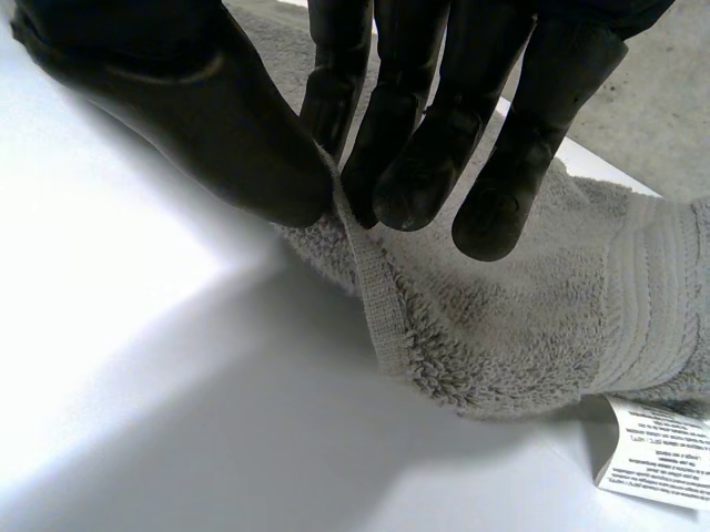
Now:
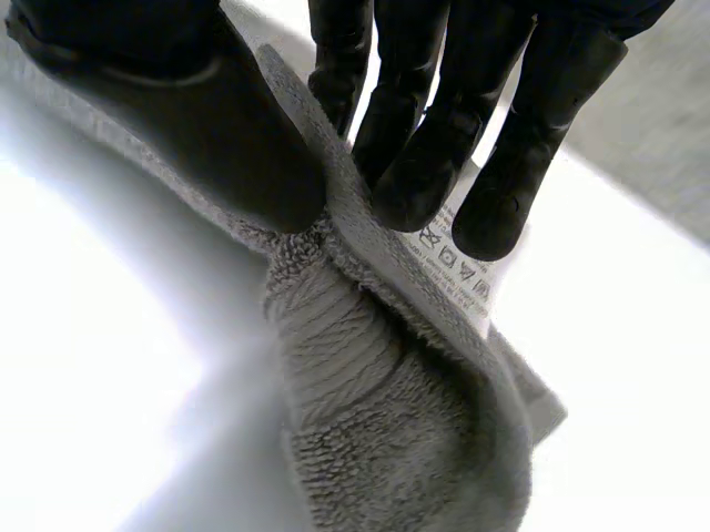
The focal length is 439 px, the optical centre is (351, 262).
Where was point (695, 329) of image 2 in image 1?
out of view
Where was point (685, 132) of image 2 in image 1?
out of view
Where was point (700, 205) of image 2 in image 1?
out of view
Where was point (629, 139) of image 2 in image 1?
out of view
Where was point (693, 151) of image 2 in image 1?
out of view
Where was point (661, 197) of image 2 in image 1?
out of view
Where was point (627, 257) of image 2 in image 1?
out of view
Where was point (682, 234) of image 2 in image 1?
out of view
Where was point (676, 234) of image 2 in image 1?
out of view
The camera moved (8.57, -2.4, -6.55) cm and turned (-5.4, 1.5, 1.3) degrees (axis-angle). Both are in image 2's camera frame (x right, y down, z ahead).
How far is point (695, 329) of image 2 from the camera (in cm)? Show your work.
In image 1: out of view, so can't triangulate
Depth ≈ 45.9 cm
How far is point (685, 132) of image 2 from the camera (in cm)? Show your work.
In image 1: out of view, so can't triangulate
Depth ≈ 53.4 cm
